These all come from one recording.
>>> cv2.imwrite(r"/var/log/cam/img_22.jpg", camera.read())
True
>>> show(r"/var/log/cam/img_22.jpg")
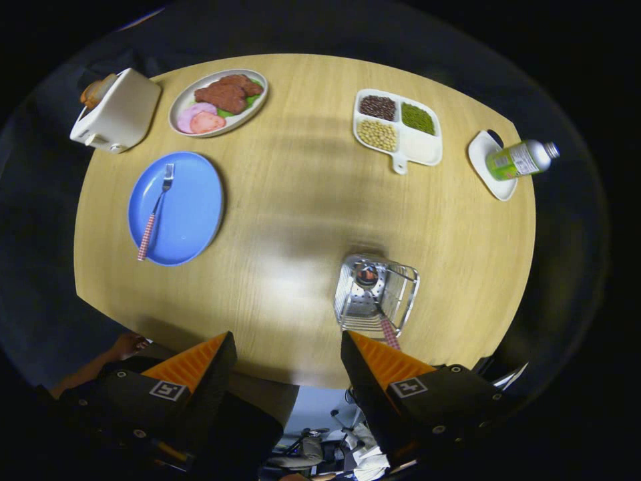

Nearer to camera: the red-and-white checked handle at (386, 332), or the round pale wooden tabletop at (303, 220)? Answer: the red-and-white checked handle
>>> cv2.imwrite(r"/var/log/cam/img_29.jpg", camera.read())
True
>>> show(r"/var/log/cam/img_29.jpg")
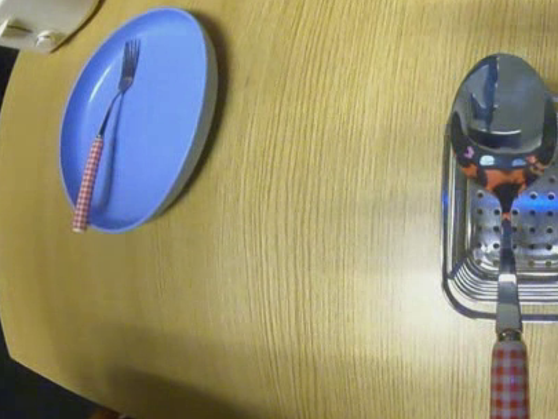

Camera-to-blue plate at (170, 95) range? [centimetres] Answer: about 37.0 centimeters
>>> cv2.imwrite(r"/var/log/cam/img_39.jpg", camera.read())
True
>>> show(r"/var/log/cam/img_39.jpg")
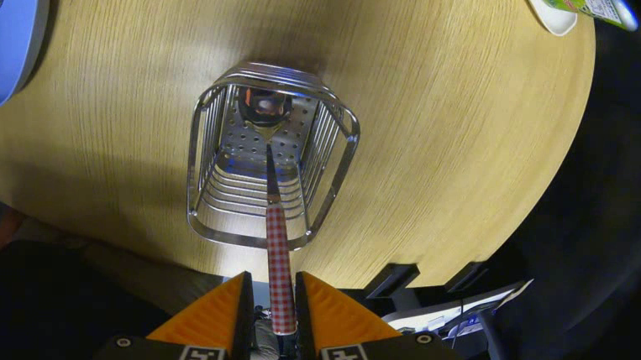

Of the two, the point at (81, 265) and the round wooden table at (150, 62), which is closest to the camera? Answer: the round wooden table at (150, 62)
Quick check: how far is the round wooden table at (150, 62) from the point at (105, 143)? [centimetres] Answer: about 10.7 centimeters
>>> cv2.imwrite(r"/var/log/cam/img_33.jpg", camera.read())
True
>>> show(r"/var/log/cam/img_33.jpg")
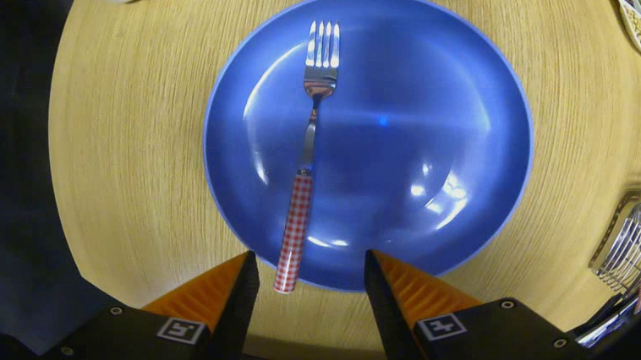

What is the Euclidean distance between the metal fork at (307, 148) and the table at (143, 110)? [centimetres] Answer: about 14.8 centimeters
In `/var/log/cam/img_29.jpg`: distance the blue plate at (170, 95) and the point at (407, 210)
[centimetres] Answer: about 23.2 centimeters
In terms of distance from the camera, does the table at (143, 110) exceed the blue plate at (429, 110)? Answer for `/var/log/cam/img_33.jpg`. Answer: yes
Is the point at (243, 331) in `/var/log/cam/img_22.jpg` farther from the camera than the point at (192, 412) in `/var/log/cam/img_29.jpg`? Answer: no
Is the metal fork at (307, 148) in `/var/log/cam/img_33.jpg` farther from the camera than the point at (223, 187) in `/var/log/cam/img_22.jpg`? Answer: no
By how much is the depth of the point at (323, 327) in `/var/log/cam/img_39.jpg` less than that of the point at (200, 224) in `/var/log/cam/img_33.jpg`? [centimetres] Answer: 12.6 centimeters
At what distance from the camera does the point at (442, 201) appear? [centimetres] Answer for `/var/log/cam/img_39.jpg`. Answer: about 28.9 centimeters
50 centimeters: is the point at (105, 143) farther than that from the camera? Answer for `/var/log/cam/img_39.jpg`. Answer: no
